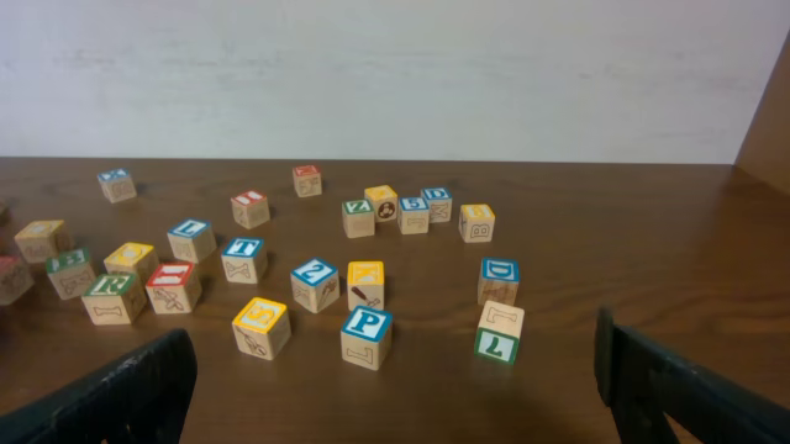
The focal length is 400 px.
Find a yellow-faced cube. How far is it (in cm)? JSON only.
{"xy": [475, 221], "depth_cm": 42.5}
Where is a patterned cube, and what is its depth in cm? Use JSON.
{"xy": [314, 278], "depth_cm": 33.3}
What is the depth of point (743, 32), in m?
0.549
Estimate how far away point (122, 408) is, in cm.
6.8
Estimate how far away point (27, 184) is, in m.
0.535
